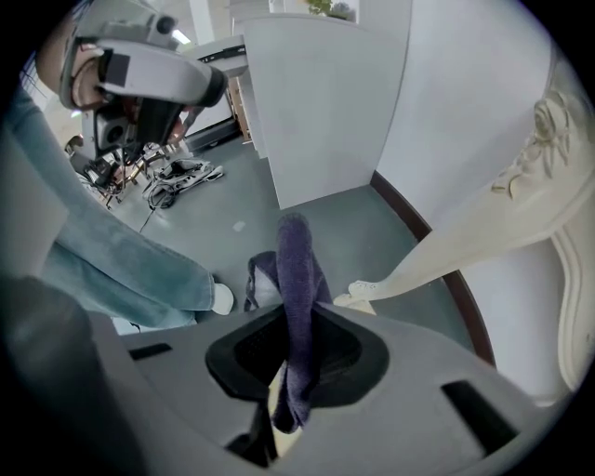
<question>Point to a white shoe, then give the depth in m.</question>
<answer>column 220, row 298, 0.49 metres</answer>
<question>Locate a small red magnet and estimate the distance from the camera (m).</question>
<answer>No small red magnet in view, so I can't say.</answer>
<question>What's nearer the camera in this picture, the surface at column 265, row 207 or the surface at column 316, row 113?</question>
<answer>Going with the surface at column 316, row 113.</answer>
<question>Check the photo: how much farther is the surface at column 416, row 177 than the surface at column 339, row 322? Roughly is fine.</question>
<answer>0.43 metres more distance.</answer>
